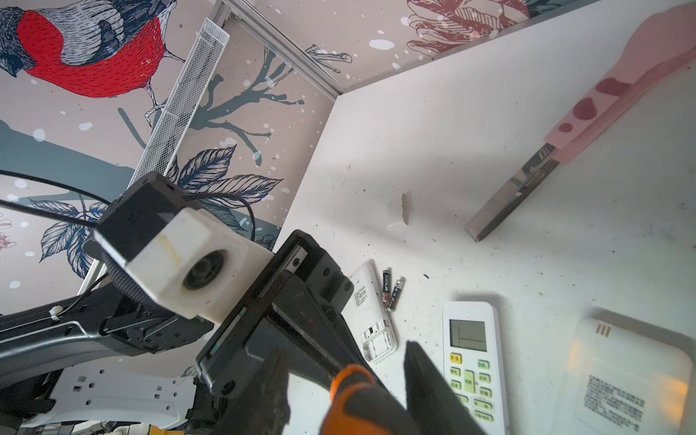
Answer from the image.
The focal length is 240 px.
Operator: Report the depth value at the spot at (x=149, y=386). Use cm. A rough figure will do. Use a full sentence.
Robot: The distance between the lens and the spot at (x=149, y=386) is 38 cm.
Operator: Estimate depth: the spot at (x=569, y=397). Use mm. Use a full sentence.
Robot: Seen from the camera, the spot at (x=569, y=397) lies at a depth of 180 mm.
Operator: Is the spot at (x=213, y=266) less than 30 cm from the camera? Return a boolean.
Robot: True
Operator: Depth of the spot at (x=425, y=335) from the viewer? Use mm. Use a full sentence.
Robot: The spot at (x=425, y=335) is at a depth of 296 mm.
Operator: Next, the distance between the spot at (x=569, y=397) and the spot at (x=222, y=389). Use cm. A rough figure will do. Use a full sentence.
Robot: Taking depth into account, the spot at (x=569, y=397) and the spot at (x=222, y=389) are 24 cm apart.
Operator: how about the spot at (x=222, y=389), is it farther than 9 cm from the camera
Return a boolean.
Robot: True
